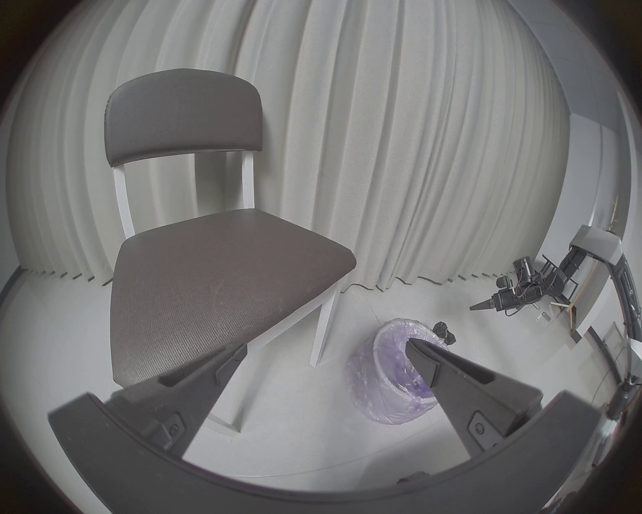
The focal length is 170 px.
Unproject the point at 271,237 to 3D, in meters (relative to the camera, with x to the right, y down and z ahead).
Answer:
(-0.091, -0.038, 0.316)

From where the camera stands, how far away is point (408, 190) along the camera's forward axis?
63.1 centimetres

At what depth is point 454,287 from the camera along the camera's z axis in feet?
3.41

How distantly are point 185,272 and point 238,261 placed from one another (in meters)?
0.08

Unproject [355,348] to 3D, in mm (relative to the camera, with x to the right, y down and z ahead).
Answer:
(135, 345, 601)

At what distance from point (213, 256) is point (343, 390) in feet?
1.74

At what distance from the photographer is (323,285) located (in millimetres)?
240

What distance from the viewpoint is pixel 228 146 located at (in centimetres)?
36.4

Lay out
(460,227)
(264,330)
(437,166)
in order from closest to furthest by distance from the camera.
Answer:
(264,330)
(437,166)
(460,227)

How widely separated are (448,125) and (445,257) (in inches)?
28.88

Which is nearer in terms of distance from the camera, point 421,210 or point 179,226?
point 179,226

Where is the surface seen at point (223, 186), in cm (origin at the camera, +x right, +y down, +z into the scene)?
(-35.8, -26.4, 55.5)

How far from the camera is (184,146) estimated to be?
28.0 centimetres

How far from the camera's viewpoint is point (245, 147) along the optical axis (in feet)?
1.31

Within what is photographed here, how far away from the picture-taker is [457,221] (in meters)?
0.81

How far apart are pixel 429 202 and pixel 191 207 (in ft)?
3.49

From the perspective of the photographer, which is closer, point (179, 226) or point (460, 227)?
point (179, 226)

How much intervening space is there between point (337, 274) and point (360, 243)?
550mm

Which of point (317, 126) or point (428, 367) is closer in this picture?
point (428, 367)

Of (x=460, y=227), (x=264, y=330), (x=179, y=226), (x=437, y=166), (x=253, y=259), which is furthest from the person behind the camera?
(x=460, y=227)

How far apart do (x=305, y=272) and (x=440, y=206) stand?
2.778ft

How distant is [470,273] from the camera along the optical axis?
1081 millimetres

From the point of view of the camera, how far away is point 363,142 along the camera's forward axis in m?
0.54
